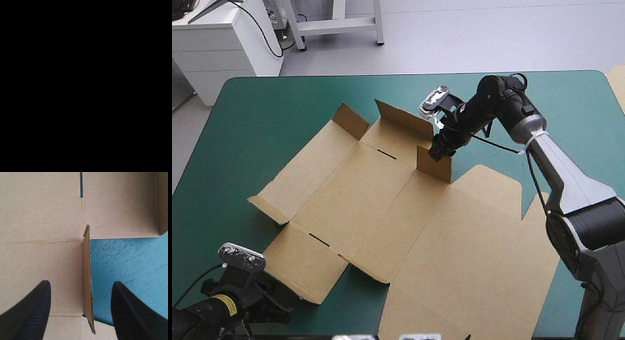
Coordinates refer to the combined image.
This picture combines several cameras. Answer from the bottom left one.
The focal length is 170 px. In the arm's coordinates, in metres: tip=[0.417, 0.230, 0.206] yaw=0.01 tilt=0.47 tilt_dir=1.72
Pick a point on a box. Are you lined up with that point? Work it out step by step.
Box: pixel (20, 214)
Going straight down, the gripper lands at: (84, 282)
Error right in the image ≈ -0.097 m
Error up in the image ≈ 0.094 m
Image right, in the arm's axes = (cos(yaw), sin(yaw)) = (cos(0.01), sin(0.01)) = (1.000, 0.010)
Image up, in the arm's axes = (-sin(yaw), cos(yaw)) = (-0.010, 1.000)
Move = error right × image right + error up × image up = -0.097 × (1.000, 0.010) + 0.094 × (-0.010, 1.000) = (-0.098, 0.093) m
Goal = tip + move = (0.417, 0.230) + (-0.098, 0.093) = (0.319, 0.323) m
Length of the move = √((-0.098)² + 0.093²) = 0.135 m
Lined up (within 0.02 m)? 0.135 ≥ 0.02, so no
